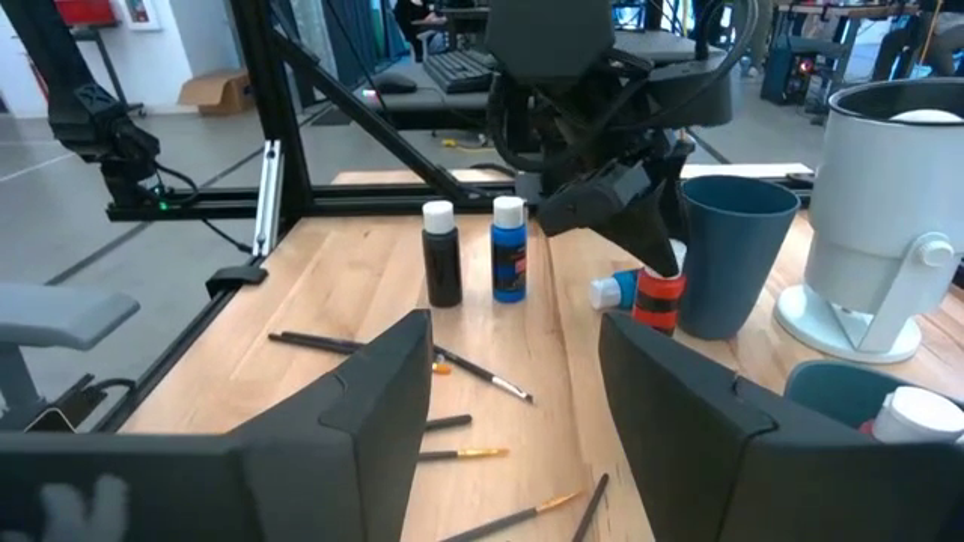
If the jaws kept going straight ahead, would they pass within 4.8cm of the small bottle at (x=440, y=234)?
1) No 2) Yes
1
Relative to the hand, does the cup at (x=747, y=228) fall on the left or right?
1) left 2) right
2
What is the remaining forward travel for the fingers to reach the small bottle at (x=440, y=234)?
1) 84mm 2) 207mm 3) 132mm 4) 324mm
4
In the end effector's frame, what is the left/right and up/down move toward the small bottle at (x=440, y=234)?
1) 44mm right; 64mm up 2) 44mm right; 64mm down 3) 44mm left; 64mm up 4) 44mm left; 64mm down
4
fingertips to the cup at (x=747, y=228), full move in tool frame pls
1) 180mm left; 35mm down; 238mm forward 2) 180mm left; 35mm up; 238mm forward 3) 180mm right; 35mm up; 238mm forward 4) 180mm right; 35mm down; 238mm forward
4
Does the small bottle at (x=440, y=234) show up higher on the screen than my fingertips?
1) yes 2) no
1
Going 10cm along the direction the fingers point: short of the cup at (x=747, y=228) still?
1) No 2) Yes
2
